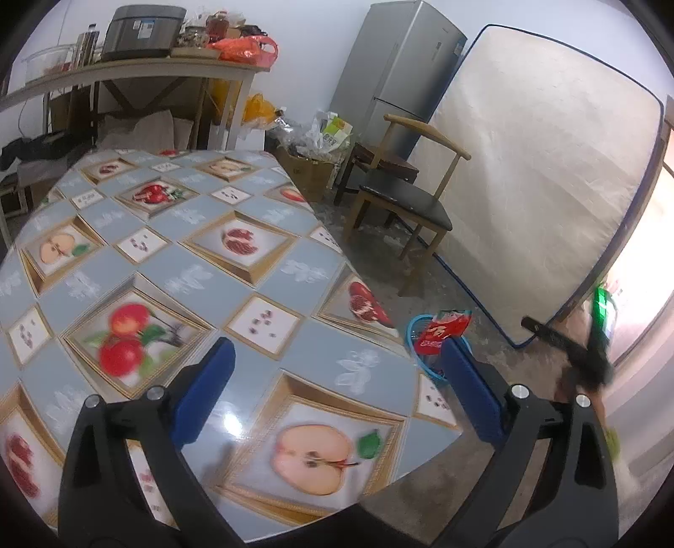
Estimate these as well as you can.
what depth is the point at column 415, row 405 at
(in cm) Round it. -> 23 cm
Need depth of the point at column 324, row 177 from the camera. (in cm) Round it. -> 151 cm
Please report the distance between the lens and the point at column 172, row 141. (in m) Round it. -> 0.99 m
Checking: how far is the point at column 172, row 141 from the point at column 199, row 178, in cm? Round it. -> 90 cm
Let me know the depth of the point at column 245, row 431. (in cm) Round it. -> 17 cm
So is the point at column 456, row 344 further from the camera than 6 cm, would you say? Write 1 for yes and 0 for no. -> 1
